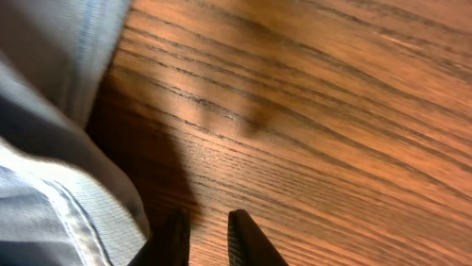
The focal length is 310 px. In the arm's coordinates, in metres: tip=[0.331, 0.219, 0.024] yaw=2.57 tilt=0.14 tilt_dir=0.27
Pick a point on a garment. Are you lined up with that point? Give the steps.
Garment: pixel (26, 214)
Where the gripper would land: (214, 164)
Error right in the image ≈ -0.074 m
Error up in the image ≈ -0.019 m
Image right, in the arm's axes = (cos(yaw), sin(yaw)) = (cos(2.57), sin(2.57)) = (-0.841, 0.541)
Image up, in the arm's axes = (-sin(yaw), cos(yaw)) = (-0.541, -0.841)
Move = error right · image right + error up · image up = -0.074 · (-0.841, 0.541) + (-0.019) · (-0.541, -0.841) = (0.073, -0.024) m
Target = tip + move = (0.331, 0.219) + (0.073, -0.024) = (0.404, 0.195) m
Length of the move = √(0.073² + (-0.024)²) = 0.077 m
Lined up (within 0.02 m)? 0.077 ≥ 0.02, so no
